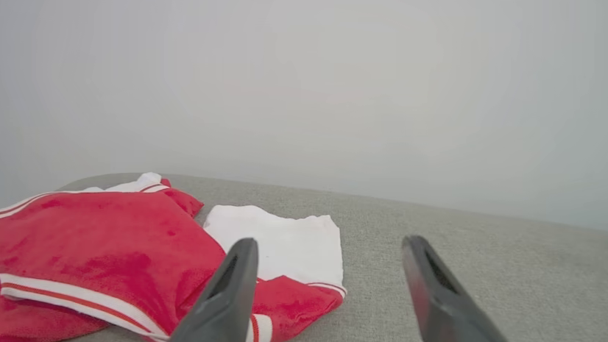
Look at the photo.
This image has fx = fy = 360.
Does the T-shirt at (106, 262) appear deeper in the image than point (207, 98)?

Nope

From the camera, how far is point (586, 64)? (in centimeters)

50.1 cm

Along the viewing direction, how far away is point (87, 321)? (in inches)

9.7 in

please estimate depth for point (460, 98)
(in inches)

21.4 in

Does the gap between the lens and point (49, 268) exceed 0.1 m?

Yep

